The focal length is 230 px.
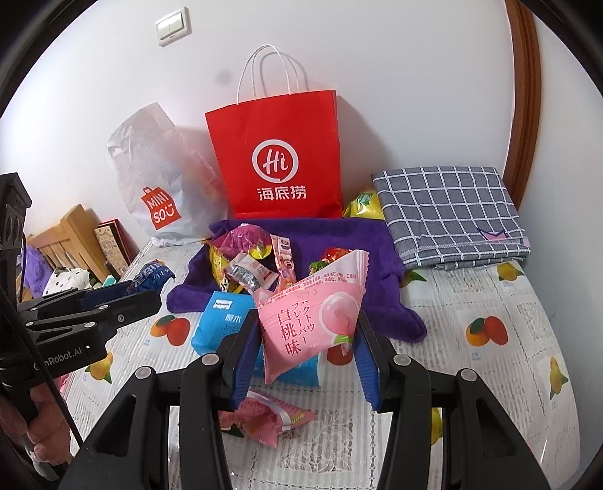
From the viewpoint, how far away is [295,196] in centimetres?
42.2

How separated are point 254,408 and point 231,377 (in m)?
0.162

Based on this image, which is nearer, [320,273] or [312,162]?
[320,273]

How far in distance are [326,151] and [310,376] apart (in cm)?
33.3

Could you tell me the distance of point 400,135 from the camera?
0.418m

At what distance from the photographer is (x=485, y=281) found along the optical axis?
1.035ft

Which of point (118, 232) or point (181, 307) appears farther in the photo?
point (118, 232)

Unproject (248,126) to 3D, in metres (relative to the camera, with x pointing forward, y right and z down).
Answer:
(0.338, -0.097, -0.219)

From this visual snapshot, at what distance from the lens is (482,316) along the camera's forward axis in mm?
267

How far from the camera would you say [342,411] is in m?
0.212

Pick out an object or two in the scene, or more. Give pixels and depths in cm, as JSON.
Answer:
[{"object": "pink peach-flavour packet", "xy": [309, 320], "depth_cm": 9.5}, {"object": "blue tissue box", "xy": [222, 324], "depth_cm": 24.8}, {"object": "folded checked cloth", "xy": [452, 211], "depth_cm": 39.5}]

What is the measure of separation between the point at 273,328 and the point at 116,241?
2.906ft

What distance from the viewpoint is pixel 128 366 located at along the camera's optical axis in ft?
0.843

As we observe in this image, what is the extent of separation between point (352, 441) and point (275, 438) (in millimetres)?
82

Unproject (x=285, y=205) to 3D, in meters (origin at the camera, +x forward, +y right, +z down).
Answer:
(0.438, -0.039, -0.099)

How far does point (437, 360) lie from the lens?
236 millimetres

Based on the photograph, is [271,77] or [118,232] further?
[118,232]

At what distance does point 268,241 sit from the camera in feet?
1.386
